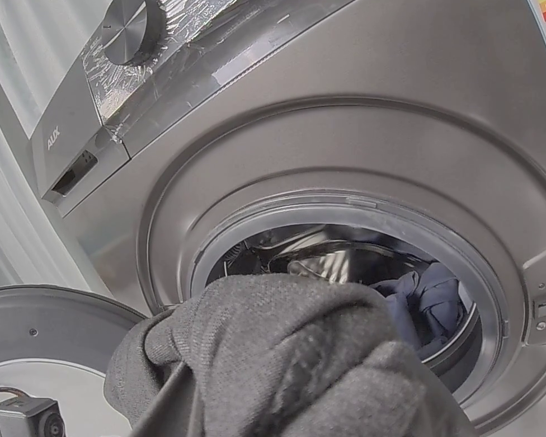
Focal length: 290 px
The depth at pixel (203, 329) is 65 mm.
Of pixel (64, 49) and pixel (415, 109), the camera is farther from pixel (64, 49).
A string stretched from pixel (64, 49) to pixel (114, 229) would measure 897 mm.
